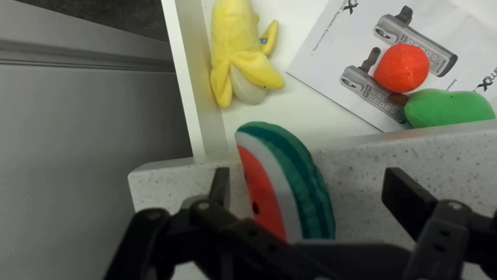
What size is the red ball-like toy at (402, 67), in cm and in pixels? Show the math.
Actual size ≈ 4.7 cm
Endpoints: (383, 56), (424, 80)
Size in the image = √((424 − 383)² + (80 − 56)²) = 48 px
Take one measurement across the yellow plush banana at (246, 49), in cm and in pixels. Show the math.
Actual size ≈ 7.0 cm
Endpoints: (211, 54), (273, 47)
Size in the image = √((273 − 211)² + (54 − 47)²) = 62 px
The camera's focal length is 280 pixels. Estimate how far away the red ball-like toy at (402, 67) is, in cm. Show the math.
Distance from the camera = focal length × actual size / size in the image = 280 × 4.7 / 48 = 27.4 cm
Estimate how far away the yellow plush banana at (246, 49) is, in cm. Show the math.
Distance from the camera = focal length × actual size / size in the image = 280 × 7.0 / 62 = 31.6 cm
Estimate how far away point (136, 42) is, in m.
0.399
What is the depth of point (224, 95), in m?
0.327
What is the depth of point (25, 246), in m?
0.208
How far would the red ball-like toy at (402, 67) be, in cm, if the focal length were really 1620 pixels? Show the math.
Distance from the camera = focal length × actual size / size in the image = 1620 × 4.7 / 48 = 158.6 cm
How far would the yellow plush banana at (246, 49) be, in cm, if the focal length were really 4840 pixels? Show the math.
Distance from the camera = focal length × actual size / size in the image = 4840 × 7.0 / 62 = 546.5 cm
